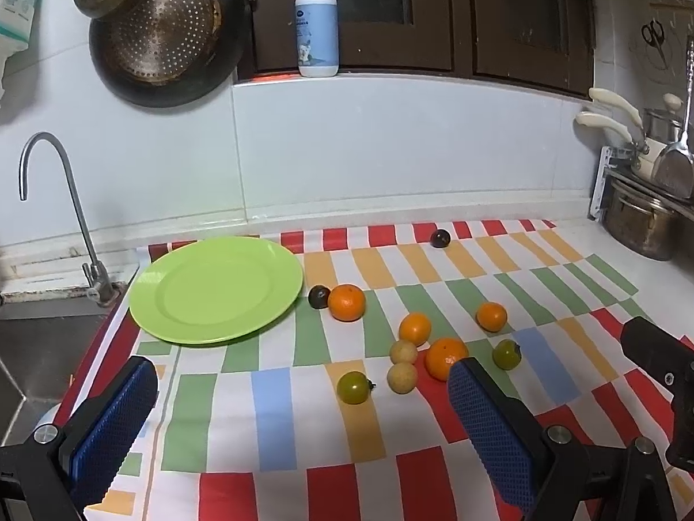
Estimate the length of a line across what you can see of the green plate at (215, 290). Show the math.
True size: about 21.6 cm
Opposite edges: (131, 315), (300, 265)
Size in pixels = sqrt((300 - 131)^2 + (315 - 265)^2) = 176 px
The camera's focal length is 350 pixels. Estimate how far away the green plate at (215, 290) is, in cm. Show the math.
Distance from the camera = focal length * true size / size in pixels = 350 * 21.6 / 176 = 43.0 cm
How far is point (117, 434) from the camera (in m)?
0.075
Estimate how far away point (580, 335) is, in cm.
30.9
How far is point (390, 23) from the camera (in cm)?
46.9
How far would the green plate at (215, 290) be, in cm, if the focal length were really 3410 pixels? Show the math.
Distance from the camera = focal length * true size / size in pixels = 3410 * 21.6 / 176 = 418.5 cm
